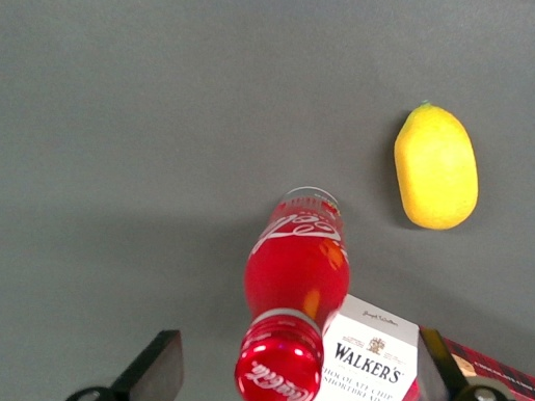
How far left or right, up or down, and forward or back must the fingertips move to reach the smooth yellow lemon at (x=436, y=167)? Give it in centimetres. Leave out the unit. Use signs: + is right and up and forward.

(8.1, 6.1, 10.1)

The coke bottle at (x=291, y=298): lateral and vertical shift needed to align the TCP? Give it in centimetres. Leave out the unit. Count right and up as positive.

(-0.1, 1.6)

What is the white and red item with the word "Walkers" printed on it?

It is a Walkers box, a piece of packaging with a white panel and red parts.

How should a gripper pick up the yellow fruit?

Close the jaws gently across its narrower middle so that it is held without being squashed or rolling away.

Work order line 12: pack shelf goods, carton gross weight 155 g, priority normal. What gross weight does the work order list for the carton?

The work order lists a gross weight of 155 g.

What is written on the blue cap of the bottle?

The cap is red, not blue.

